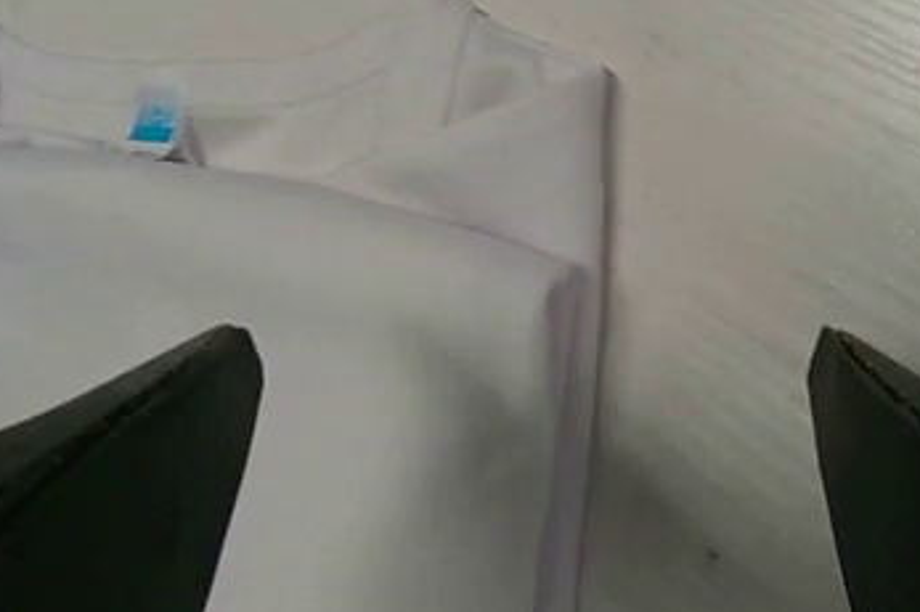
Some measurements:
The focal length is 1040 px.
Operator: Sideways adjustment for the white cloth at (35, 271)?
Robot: Left 15.1 centimeters.
